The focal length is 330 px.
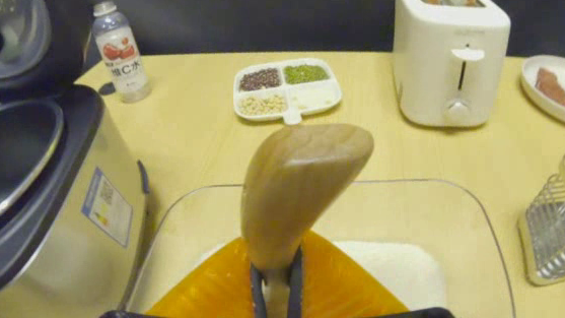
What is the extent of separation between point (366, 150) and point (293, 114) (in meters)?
0.351

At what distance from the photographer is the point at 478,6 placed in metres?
0.318

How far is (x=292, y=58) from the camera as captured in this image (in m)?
0.580

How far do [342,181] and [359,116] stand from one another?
1.170 feet

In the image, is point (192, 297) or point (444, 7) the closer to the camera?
point (192, 297)

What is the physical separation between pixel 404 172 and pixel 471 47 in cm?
17.3

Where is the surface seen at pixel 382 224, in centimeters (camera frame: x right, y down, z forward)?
(9.6, 7.4, 29.9)

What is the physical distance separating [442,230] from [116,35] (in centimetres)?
51.7

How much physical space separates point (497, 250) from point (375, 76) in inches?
14.16

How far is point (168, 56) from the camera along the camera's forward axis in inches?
25.48

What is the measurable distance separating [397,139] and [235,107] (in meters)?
0.228

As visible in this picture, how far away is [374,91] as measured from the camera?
46.6cm

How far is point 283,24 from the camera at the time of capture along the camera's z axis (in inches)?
25.23

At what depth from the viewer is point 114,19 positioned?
0.405 m

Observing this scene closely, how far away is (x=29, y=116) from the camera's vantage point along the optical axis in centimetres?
22.2

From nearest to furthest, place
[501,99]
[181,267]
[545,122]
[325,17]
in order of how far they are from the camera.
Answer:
1. [181,267]
2. [545,122]
3. [501,99]
4. [325,17]

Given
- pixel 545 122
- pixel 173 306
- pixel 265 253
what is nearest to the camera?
pixel 173 306

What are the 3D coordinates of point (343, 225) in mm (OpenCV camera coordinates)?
(58, 73, 305)

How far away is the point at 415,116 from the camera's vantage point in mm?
387

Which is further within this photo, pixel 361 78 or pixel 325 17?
pixel 325 17

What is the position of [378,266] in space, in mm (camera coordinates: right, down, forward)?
(79, 104, 251)

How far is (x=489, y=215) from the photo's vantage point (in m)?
0.281

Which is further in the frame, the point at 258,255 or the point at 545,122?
the point at 545,122
